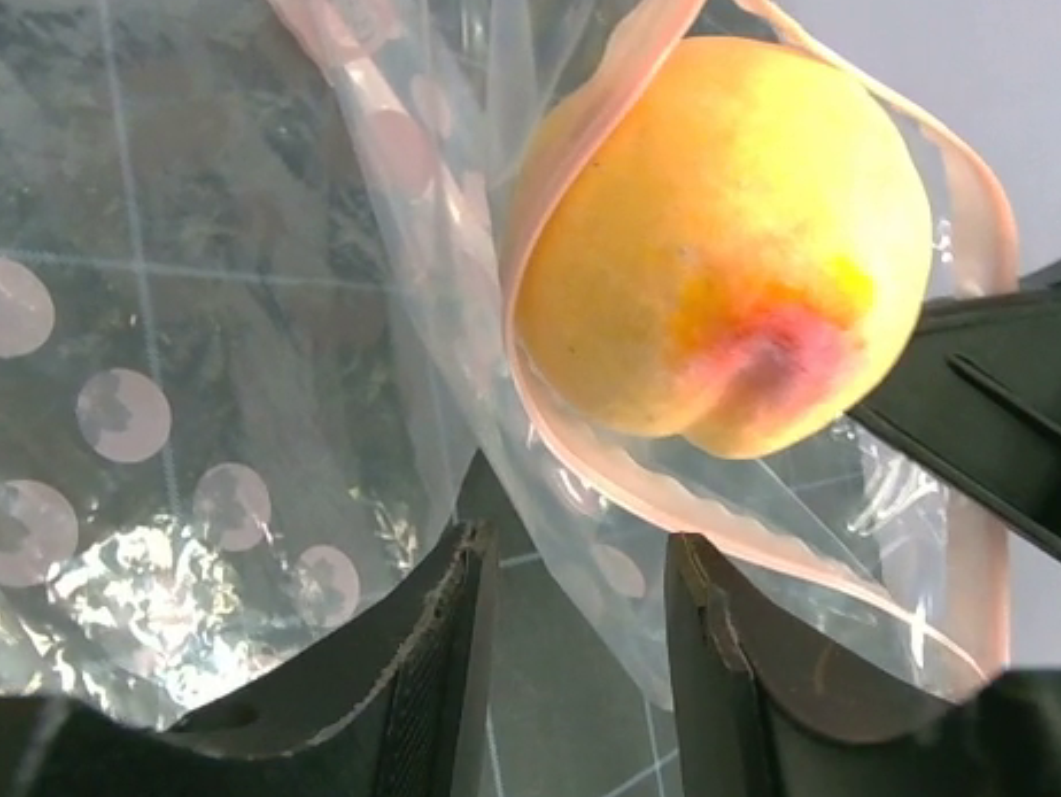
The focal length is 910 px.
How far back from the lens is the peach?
0.138 m.
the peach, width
0.061 m.
